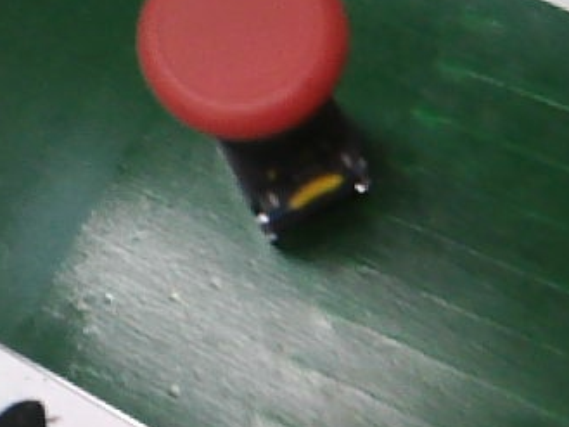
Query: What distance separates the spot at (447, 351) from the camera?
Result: 20.4 centimeters
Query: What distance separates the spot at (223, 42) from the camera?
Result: 15.0 centimeters
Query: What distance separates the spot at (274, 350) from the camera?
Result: 20.8 centimeters
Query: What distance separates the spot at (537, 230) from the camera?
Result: 21.0 centimeters
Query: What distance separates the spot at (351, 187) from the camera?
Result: 20.2 centimeters
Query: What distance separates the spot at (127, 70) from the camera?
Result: 23.2 centimeters
